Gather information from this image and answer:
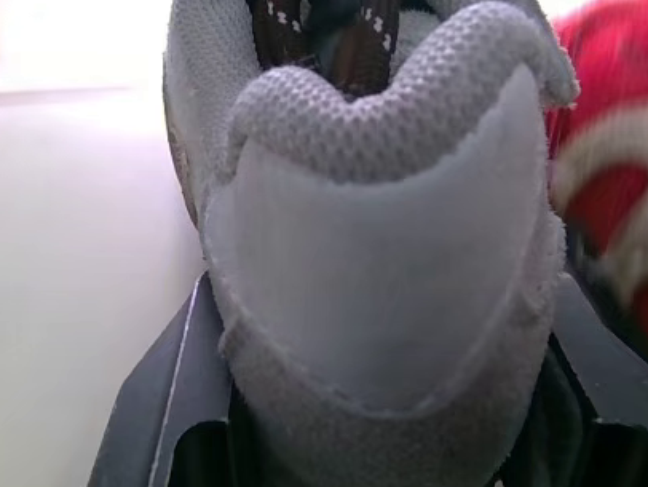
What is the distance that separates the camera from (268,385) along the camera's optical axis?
2.44 inches

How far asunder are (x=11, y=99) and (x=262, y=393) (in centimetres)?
20.6

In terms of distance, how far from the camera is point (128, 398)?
6.5 centimetres

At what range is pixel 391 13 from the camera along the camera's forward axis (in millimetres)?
71

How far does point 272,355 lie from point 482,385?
0.021 m

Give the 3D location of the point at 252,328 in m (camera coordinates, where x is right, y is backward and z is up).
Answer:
(-0.007, -0.062, -0.008)

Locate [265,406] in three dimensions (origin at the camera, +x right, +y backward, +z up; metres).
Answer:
(-0.006, -0.063, -0.017)

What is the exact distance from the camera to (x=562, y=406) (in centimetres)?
6.5

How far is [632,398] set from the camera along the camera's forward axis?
6.3 cm

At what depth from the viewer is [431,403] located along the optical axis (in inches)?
2.34

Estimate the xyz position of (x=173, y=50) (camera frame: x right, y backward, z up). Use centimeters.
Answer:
(-1.9, -7.9, 2.5)

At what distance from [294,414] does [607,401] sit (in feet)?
0.102

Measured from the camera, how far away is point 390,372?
0.189 feet

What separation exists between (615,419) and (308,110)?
0.042 meters

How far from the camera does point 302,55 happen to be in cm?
7.4

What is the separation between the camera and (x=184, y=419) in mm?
61
